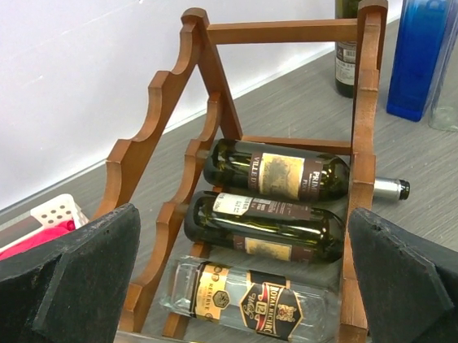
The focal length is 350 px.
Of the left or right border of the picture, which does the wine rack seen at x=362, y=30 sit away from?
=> Left
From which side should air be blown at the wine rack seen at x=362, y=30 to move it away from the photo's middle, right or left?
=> Left
